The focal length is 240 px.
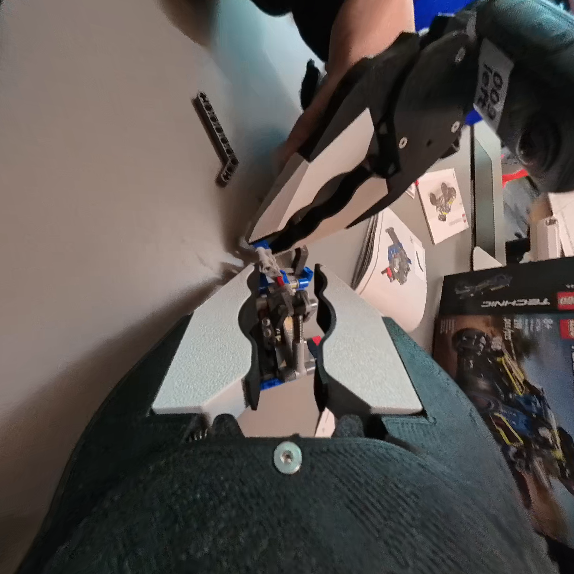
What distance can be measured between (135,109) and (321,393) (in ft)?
0.661

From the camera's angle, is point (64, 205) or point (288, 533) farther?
point (64, 205)

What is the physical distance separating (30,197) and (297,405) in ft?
0.707

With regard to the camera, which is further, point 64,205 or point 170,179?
point 170,179

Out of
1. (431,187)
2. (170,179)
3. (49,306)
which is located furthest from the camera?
(431,187)

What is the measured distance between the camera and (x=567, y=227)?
328 mm

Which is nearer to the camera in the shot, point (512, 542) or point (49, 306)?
point (512, 542)

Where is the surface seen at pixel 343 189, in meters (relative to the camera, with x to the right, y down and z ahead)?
(0.040, -0.069, 0.172)

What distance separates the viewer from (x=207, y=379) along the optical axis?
7.0cm

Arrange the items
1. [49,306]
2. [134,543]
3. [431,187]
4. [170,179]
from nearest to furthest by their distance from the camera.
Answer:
[134,543] < [49,306] < [170,179] < [431,187]

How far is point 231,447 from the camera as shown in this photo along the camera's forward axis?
51mm

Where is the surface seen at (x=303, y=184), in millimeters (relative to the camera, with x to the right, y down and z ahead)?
(10, -61, 145)

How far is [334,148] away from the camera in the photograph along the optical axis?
0.136 meters

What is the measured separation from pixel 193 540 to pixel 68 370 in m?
0.132

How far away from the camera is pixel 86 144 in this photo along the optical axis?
5.57 inches

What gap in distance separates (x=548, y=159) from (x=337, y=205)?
0.103 meters

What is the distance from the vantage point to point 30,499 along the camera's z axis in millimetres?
114

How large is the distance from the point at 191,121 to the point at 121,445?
0.202 metres

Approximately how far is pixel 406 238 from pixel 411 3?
0.693 feet

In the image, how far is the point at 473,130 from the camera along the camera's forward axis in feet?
1.689

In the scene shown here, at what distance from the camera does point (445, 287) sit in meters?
0.350

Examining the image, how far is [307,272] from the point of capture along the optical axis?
207 millimetres

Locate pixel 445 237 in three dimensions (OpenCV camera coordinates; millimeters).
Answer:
(248, -78, 380)
